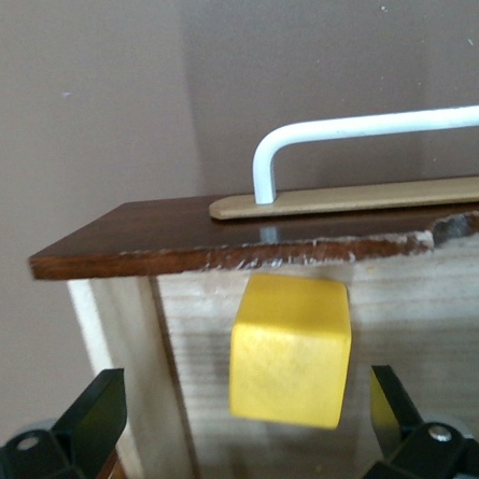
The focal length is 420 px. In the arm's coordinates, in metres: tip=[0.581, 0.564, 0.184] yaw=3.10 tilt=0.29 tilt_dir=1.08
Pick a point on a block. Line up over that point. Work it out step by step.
Block: pixel (291, 336)
Spot straight below the gripper: (250, 365)
Offset right in the image ≈ 0.016 m
Offset up in the image ≈ 0.015 m
Image right, in the arm's axes = (cos(yaw), sin(yaw)) = (cos(3.10), sin(3.10)) = (-0.999, 0.042)
Image up, in the arm's axes = (-sin(yaw), cos(yaw)) = (-0.042, -0.999)
Move = offset right × image right + offset up × image up = 0.016 × (-0.999, 0.042) + 0.015 × (-0.042, -0.999) = (-0.017, -0.014) m
New position = tip + move = (0.581, 0.564) + (-0.017, -0.014) = (0.564, 0.550) m
Length of the move = √((-0.017)² + (-0.014)²) = 0.022 m
Lined up to begin with (within 0.02 m)? 0.022 ≥ 0.02, so no
